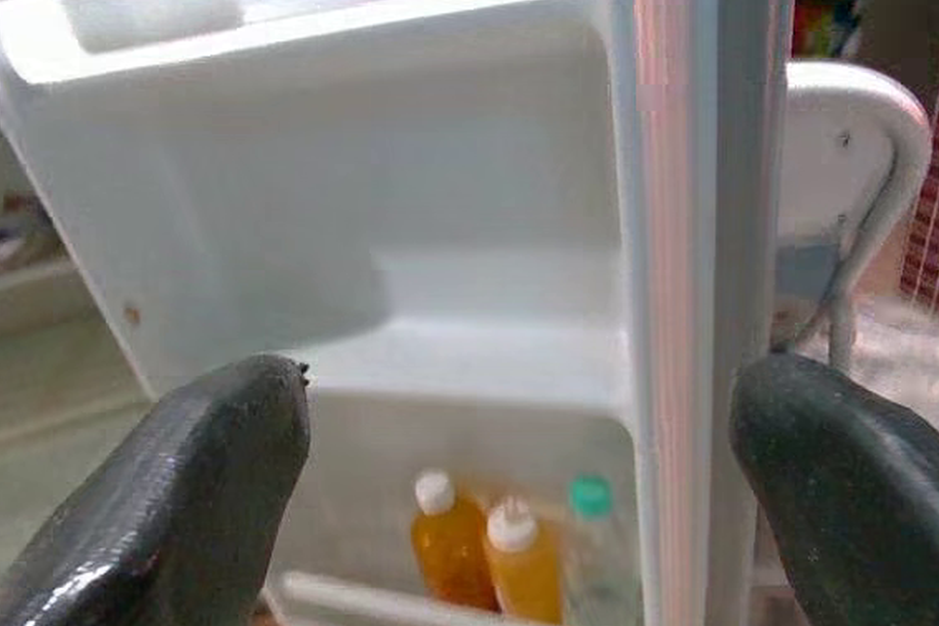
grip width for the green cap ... 3.0 centimeters.
